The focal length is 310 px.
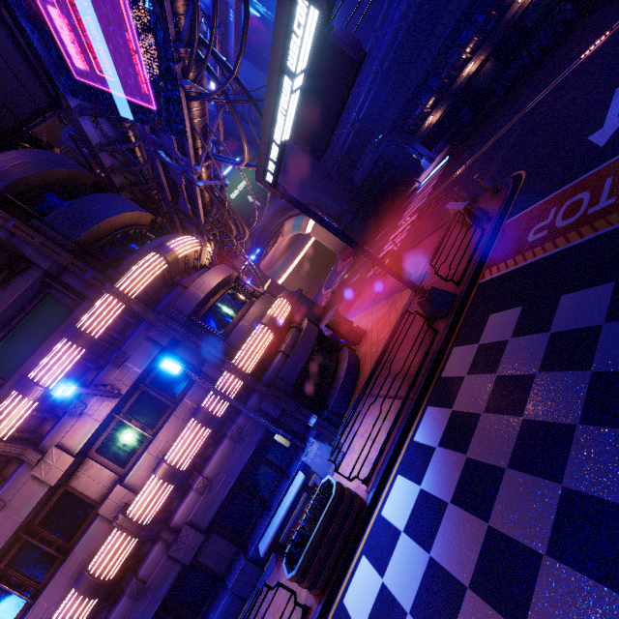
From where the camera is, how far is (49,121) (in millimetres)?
39406

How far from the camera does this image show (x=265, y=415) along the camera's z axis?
1124cm

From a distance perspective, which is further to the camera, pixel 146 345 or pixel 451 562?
pixel 146 345

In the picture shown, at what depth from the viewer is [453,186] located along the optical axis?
63.7 feet

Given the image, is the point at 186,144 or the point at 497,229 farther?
the point at 186,144

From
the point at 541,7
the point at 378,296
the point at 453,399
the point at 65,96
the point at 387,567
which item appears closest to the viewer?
the point at 387,567

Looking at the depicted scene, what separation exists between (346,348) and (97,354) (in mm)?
9989

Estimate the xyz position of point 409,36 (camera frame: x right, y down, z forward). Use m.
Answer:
(7.90, -21.57, 24.44)

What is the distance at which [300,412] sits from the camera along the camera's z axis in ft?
37.6

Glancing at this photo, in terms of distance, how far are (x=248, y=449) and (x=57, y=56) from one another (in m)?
13.8

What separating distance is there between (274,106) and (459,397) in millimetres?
7800

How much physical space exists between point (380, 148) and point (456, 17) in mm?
15139

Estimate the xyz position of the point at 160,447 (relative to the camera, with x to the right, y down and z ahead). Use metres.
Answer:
(-4.93, 4.55, 10.22)

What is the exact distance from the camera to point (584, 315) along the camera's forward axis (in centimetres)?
555

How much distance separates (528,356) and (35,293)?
14.6 m

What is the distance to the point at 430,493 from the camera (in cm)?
619

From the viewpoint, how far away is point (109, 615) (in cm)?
902

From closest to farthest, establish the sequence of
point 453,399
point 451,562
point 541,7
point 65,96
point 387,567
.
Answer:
1. point 451,562
2. point 387,567
3. point 453,399
4. point 65,96
5. point 541,7

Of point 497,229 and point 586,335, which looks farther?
point 497,229

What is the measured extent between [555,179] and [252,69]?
40957mm

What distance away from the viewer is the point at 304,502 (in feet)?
34.3

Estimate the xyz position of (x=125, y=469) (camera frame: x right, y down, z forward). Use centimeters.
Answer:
(-613, 532, 1029)

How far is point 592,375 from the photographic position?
15.7 feet
